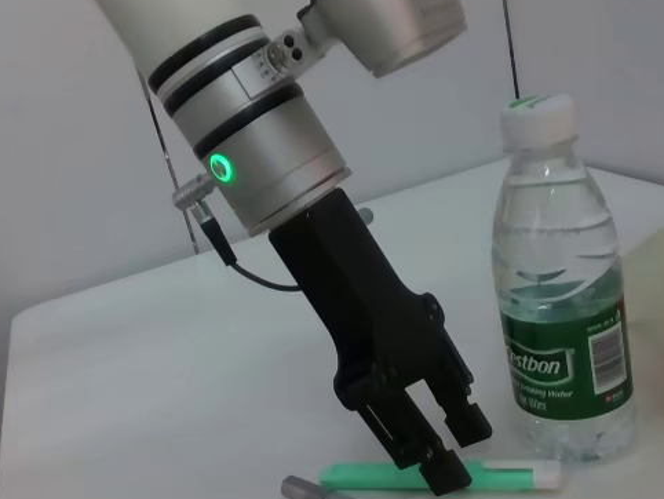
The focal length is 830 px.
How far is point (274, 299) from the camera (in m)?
0.72
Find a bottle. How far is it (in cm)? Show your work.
Position in the image: (555, 236)
Opposite edges: (536, 97), (581, 460)
Size in pixels = √((581 − 536)² + (460 − 97)²) = 366 px
Physical size ≈ 17.6 cm
Depth = focal length × physical size / size in pixels = 830 × 17.6 / 366 = 39.9 cm
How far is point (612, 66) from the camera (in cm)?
79.4
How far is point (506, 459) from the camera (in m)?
0.43
